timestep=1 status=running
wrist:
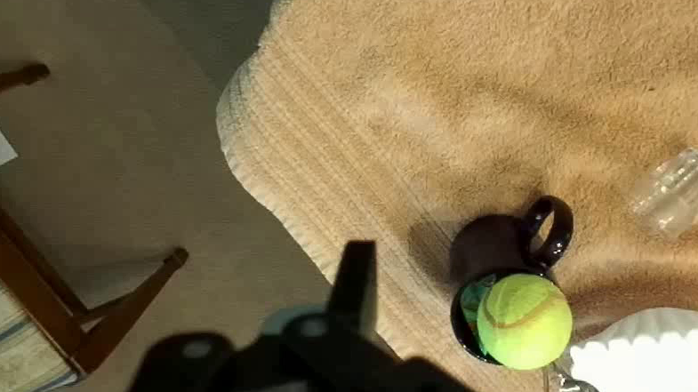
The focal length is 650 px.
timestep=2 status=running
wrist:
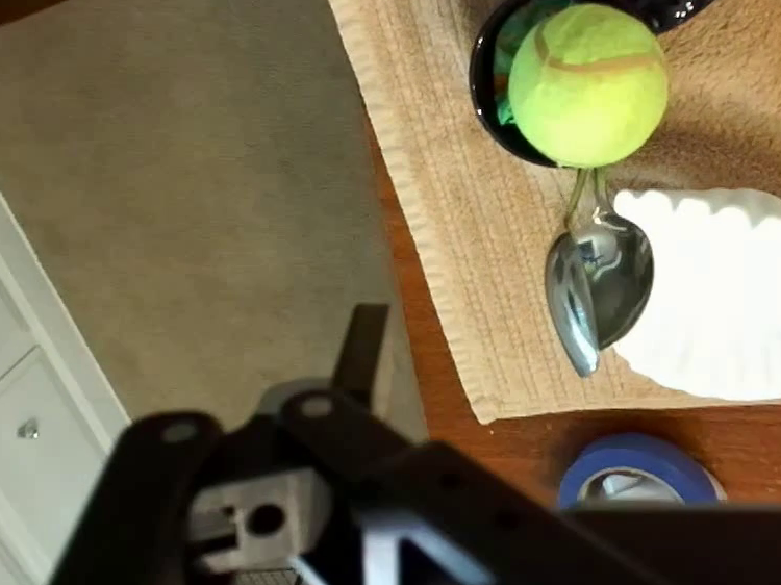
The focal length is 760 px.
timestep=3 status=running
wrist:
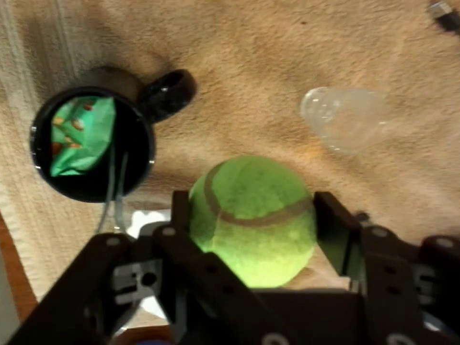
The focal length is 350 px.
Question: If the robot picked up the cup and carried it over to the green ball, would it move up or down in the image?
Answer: Down.

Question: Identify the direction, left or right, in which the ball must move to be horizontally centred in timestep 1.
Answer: Left.

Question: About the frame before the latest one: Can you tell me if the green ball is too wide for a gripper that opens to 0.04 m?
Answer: Yes.

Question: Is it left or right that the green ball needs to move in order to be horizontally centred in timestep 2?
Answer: Left.

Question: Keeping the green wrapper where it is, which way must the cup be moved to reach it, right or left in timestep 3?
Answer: Left.

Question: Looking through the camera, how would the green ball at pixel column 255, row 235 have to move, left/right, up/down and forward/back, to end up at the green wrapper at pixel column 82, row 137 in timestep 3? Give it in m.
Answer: Left 0.098 m, up 0.050 m, forward 0.104 m.

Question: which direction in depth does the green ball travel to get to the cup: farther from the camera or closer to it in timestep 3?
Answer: Farther.

